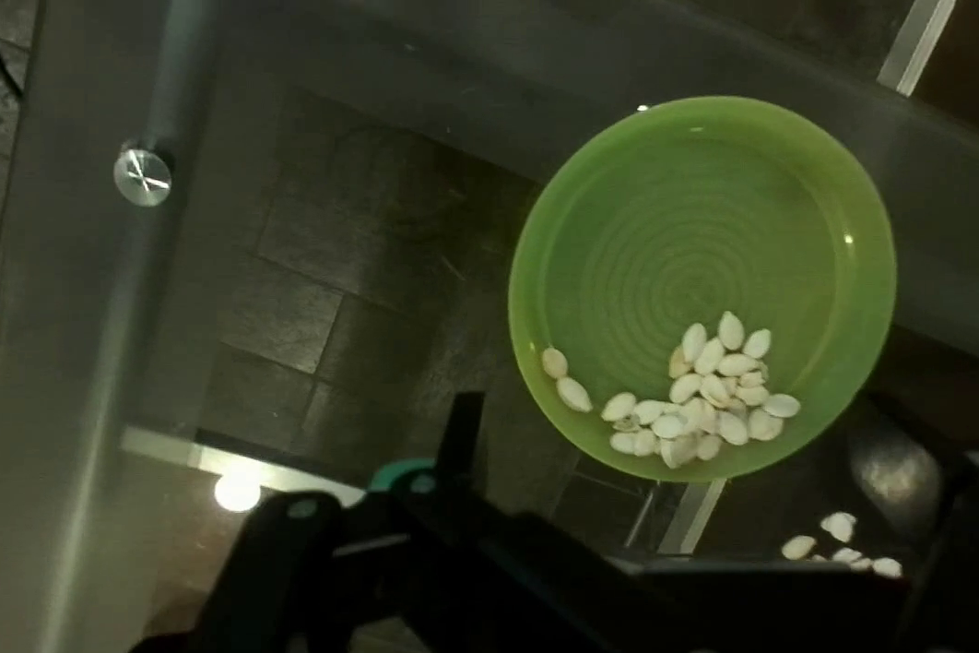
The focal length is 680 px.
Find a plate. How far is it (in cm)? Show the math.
Location: (679, 231)
Endpoints: (590, 456), (812, 123)
Span in pixels = √((812 − 590)² + (456 − 123)²) = 400 px
Actual span ≈ 18.9 cm
Depth = focal length × actual span ÷ span in pixels = 680 × 18.9 ÷ 400 = 32.1 cm
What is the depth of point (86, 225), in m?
0.316
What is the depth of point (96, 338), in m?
0.332
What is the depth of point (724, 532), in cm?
39.5
